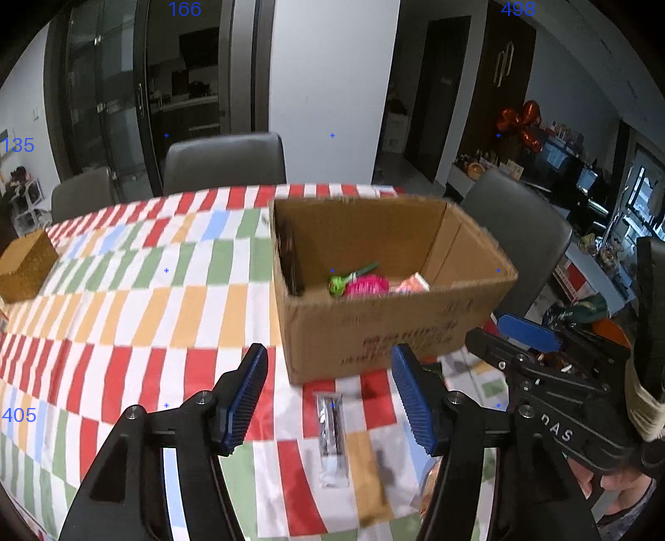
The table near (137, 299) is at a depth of 32.3 centimeters.
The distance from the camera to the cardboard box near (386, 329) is 20.7 centimeters.
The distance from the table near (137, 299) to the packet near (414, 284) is 43.0 centimeters.
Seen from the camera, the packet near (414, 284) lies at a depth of 35.4 centimeters.
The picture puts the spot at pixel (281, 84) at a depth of 94.2 centimeters.
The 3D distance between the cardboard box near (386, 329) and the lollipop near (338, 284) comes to 14.3 centimeters.
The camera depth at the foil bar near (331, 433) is 22.3 centimeters.
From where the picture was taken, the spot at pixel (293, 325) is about 17.7 centimeters away.
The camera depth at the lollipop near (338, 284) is 34.1 centimeters.
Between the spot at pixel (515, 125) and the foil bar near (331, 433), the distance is 276.7 centimeters.
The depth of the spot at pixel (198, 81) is 219.4 centimeters.
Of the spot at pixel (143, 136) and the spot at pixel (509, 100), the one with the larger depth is the spot at pixel (509, 100).
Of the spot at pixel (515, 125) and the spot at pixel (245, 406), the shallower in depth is the spot at pixel (245, 406).
